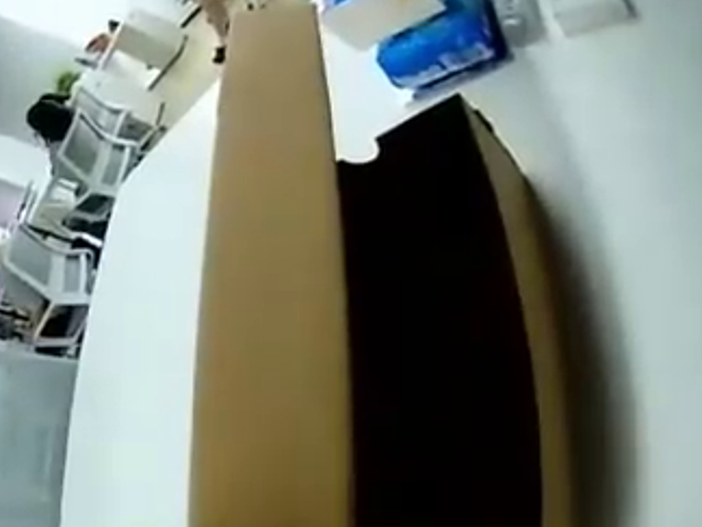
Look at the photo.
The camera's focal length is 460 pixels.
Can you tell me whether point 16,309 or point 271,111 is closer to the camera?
Closer: point 271,111
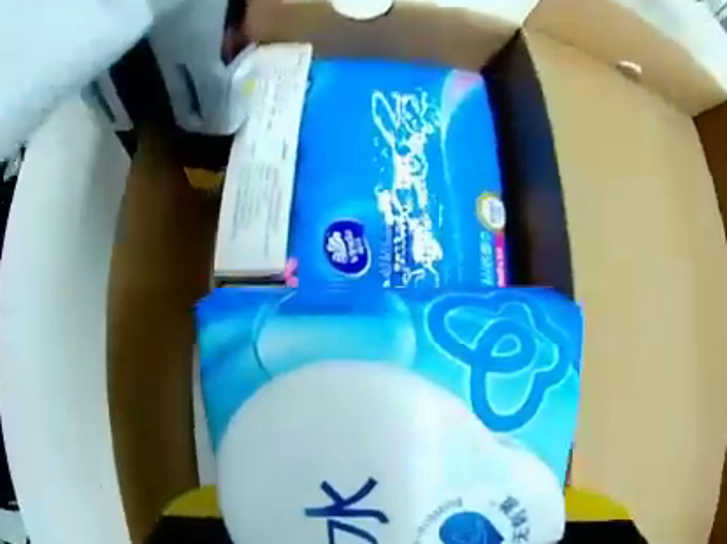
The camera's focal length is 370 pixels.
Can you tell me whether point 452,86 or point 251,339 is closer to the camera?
Closer: point 251,339
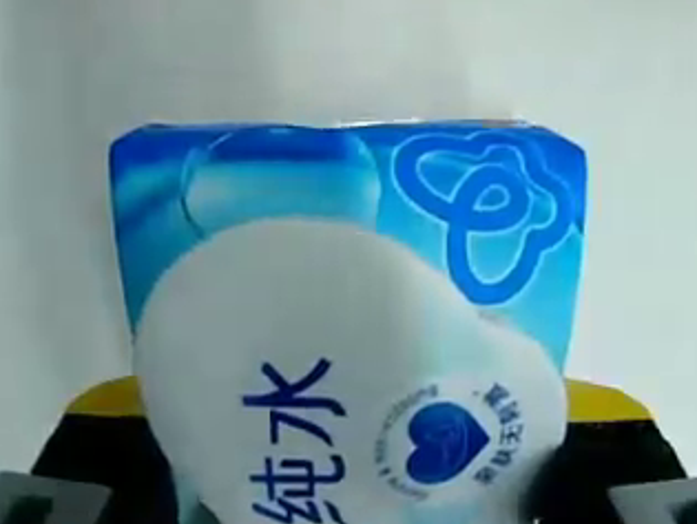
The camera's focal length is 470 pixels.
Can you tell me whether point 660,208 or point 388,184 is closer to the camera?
Closer: point 388,184
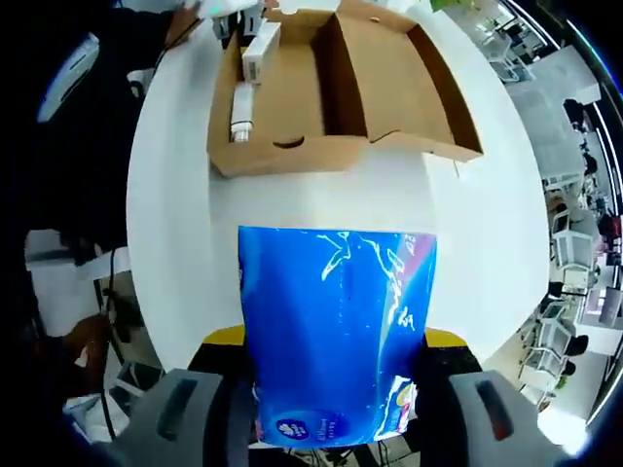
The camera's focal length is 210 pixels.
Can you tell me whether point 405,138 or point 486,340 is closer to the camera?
Closer: point 405,138
